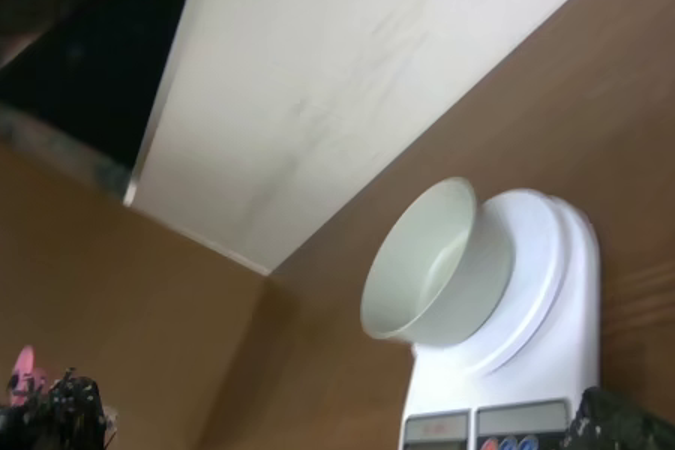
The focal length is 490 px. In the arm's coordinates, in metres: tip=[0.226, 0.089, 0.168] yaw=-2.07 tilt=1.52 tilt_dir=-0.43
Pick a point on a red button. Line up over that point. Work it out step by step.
Red button: at (489, 449)
Going straight down, the gripper lands: below the image
Offset right in the image: about -0.092 m
Offset up in the image: about 0.114 m
Image right, in the arm's axes = (cos(yaw), sin(yaw)) = (cos(-2.07), sin(-2.07)) = (-0.479, -0.878)
Image up, in the arm's axes = (-sin(yaw), cos(yaw)) = (0.878, -0.479)
Move = offset right * image right + offset up * image up = -0.092 * (-0.479, -0.878) + 0.114 * (0.878, -0.479) = (0.144, 0.026) m
New position = tip + move = (0.226, 0.089) + (0.144, 0.026) = (0.370, 0.115) m
Length of the move = sqrt(0.144^2 + 0.026^2) = 0.146 m
Lined up before moving (within 0.02 m)? 0.146 >= 0.02, so no
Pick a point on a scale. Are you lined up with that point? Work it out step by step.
Scale: at (500, 384)
Going straight down, the gripper lands: below the image
Offset right in the image: about -0.069 m
Offset up in the image: about 0.143 m
Image right, in the arm's axes = (cos(yaw), sin(yaw)) = (cos(-2.07), sin(-2.07)) = (-0.479, -0.878)
Image up, in the arm's axes = (-sin(yaw), cos(yaw)) = (0.878, -0.479)
Move = offset right * image right + offset up * image up = -0.069 * (-0.479, -0.878) + 0.143 * (0.878, -0.479) = (0.159, -0.008) m
New position = tip + move = (0.226, 0.089) + (0.159, -0.008) = (0.385, 0.081) m
Length of the move = sqrt(0.159^2 + (-0.008)^2) = 0.159 m
Lined up (within 0.02 m)? 0.159 >= 0.02, so no
